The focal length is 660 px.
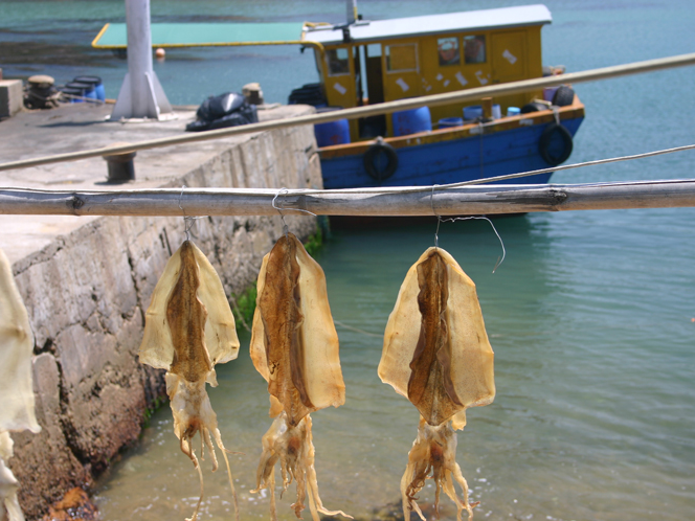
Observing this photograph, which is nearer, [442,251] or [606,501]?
[442,251]

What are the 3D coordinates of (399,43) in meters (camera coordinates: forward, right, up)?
(10.72, 0.84, 3.51)

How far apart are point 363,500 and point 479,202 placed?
359 cm

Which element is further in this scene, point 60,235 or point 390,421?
point 390,421

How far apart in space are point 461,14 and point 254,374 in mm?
7666

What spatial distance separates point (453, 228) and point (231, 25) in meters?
5.86

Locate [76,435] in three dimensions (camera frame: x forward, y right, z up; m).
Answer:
(4.51, -1.85, -1.20)

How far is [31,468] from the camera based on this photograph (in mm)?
4017

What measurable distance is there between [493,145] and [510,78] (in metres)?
1.29

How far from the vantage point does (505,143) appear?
1043 cm

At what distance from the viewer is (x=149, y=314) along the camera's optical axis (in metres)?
2.08

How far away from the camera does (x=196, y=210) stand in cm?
177

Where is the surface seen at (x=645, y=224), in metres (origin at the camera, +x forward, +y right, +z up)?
(10.69, 4.77, 0.58)

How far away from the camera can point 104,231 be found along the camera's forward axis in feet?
17.2

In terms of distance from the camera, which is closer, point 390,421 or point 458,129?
point 390,421

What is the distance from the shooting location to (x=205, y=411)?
6.79ft

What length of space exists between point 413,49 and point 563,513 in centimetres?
804

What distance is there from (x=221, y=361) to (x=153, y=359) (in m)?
0.21

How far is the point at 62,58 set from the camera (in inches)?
1168

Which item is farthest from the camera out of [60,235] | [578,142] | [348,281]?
[578,142]

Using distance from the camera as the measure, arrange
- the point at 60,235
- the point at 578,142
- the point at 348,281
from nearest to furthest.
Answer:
the point at 60,235
the point at 348,281
the point at 578,142

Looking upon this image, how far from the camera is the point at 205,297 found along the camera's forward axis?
2.06 metres

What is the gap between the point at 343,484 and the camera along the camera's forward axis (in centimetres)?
489
